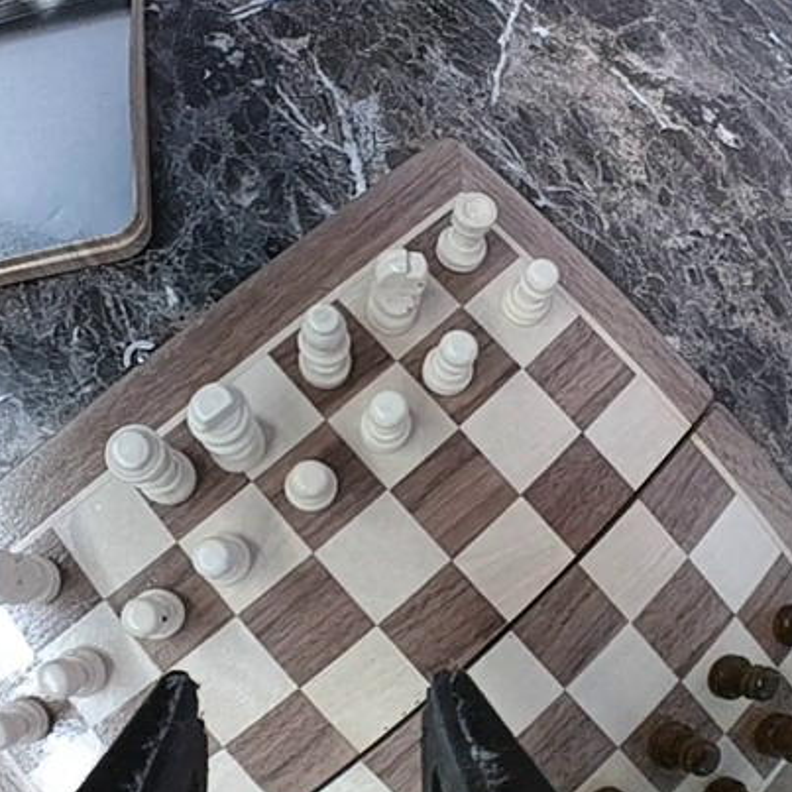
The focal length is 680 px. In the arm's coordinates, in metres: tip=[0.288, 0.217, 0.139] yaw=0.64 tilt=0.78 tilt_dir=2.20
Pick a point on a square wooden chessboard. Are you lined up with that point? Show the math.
Square wooden chessboard: at (576, 535)
Going straight down, the gripper lands at: (312, 647)
Offset right in the image ≈ 0.085 m
Offset up in the image ≈ 0.032 m
Image right, in the arm's axes = (cos(yaw), sin(yaw)) = (cos(0.64), sin(0.64)) = (0.802, 0.597)
Image up, in the arm's axes = (-sin(yaw), cos(yaw)) = (-0.597, 0.802)
Move = offset right * image right + offset up * image up = 0.085 * (0.802, 0.597) + 0.032 * (-0.597, 0.802) = (0.049, 0.076) m
New position = tip + move = (0.288, 0.217) + (0.049, 0.076) = (0.337, 0.293) m
Length of the move = sqrt(0.049^2 + 0.076^2) = 0.090 m
Lined up (within 0.02 m)? 0.090 >= 0.02, so no
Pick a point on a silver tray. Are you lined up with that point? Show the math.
Silver tray: at (4, 152)
Going straight down, the gripper lands at: (312, 647)
Offset right in the image ≈ -0.143 m
Offset up in the image ≈ 0.204 m
Image right, in the arm's axes = (cos(yaw), sin(yaw)) = (cos(0.64), sin(0.64)) = (0.802, 0.597)
Image up, in the arm's axes = (-sin(yaw), cos(yaw)) = (-0.597, 0.802)
Move = offset right * image right + offset up * image up = -0.143 * (0.802, 0.597) + 0.204 * (-0.597, 0.802) = (-0.236, 0.078) m
New position = tip + move = (0.288, 0.217) + (-0.236, 0.078) = (0.052, 0.295) m
Length of the move = sqrt((-0.236)^2 + 0.078^2) = 0.249 m
Lined up (within 0.02 m)? 0.249 >= 0.02, so no
